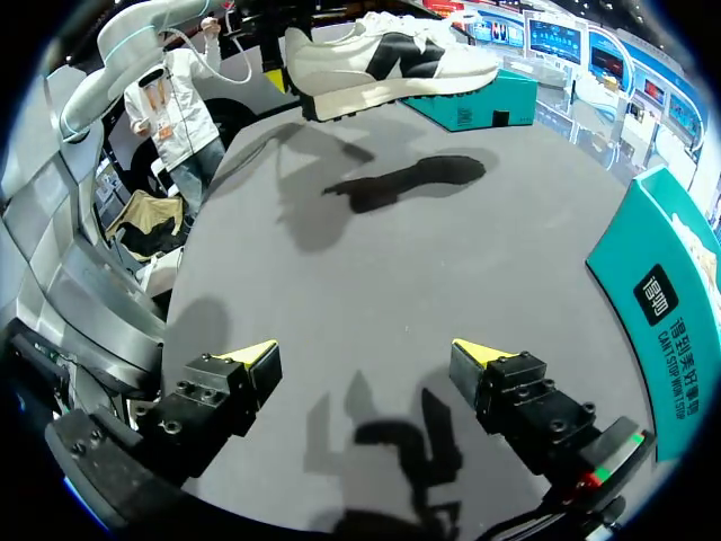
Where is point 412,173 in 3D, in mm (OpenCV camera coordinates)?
(81, -147, 383)

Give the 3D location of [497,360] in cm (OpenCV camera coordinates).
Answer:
(5.2, 4.0, 7.8)

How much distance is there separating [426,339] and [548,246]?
20.9 centimetres

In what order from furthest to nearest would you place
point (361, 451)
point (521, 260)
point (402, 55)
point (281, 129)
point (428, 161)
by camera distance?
point (281, 129), point (428, 161), point (521, 260), point (402, 55), point (361, 451)

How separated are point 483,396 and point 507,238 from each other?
25.1 cm

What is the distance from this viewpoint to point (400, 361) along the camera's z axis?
20.7 centimetres

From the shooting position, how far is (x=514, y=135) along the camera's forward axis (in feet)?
1.44

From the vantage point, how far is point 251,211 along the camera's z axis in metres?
0.40

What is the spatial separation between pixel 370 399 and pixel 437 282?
0.14 m

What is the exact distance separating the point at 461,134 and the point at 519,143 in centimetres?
14.2

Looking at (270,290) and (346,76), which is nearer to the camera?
(346,76)

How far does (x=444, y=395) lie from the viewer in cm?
18.0

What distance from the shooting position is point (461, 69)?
0.20 m

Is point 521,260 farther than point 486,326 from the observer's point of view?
Yes

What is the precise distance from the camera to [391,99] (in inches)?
8.99

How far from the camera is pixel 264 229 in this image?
1.181 feet

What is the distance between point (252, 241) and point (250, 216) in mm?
71

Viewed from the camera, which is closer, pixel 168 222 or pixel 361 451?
pixel 361 451

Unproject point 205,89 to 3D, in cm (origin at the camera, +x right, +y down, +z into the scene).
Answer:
(-166.2, -176.4, 158.3)

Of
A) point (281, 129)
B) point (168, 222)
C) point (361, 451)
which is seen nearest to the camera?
point (361, 451)

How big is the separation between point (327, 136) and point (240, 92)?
86.75 inches

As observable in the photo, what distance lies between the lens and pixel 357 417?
180 millimetres

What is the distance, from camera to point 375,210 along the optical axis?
339 millimetres
